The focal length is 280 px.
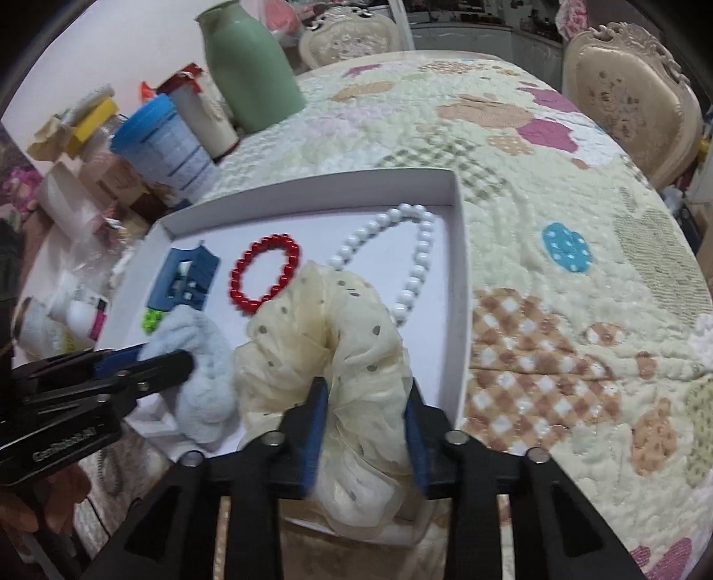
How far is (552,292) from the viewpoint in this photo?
13.5cm

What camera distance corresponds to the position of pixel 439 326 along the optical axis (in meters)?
0.15

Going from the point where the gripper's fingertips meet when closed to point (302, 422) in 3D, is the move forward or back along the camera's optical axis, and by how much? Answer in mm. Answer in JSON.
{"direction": "back", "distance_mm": 43}

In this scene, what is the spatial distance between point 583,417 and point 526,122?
315 mm

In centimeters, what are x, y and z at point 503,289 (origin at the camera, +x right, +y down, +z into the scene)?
(8.5, -1.6, 14.6)

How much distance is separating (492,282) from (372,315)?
86 millimetres

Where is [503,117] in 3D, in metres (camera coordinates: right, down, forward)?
(0.173, -0.237, 0.230)

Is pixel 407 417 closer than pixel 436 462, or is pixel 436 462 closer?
pixel 436 462

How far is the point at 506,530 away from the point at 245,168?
43.8 cm

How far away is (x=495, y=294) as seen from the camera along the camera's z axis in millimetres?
146

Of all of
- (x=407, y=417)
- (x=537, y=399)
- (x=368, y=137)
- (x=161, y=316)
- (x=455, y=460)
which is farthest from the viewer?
(x=368, y=137)

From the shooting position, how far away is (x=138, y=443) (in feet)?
0.56

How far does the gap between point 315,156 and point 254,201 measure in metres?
0.10

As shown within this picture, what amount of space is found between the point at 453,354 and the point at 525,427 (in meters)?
0.06

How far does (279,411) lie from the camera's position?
0.12 meters

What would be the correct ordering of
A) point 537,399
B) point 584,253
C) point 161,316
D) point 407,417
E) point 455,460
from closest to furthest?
point 455,460, point 407,417, point 537,399, point 584,253, point 161,316

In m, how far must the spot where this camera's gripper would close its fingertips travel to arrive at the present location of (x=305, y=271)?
0.07

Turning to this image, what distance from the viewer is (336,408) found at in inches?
3.91

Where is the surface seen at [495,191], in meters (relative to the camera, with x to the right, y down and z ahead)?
(0.107, -0.098, 0.180)

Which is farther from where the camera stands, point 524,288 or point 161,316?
point 161,316

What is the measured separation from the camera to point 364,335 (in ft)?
0.35

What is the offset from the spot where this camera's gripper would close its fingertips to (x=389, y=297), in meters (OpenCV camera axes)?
(0.017, -0.048, 0.032)

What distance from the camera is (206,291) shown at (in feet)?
0.68

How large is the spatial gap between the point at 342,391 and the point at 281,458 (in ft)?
0.12

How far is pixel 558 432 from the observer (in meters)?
0.10

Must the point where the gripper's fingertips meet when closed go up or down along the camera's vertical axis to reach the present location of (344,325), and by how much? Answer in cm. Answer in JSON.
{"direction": "up", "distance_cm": 3.3}

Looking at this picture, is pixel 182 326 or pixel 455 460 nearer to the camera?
pixel 455 460
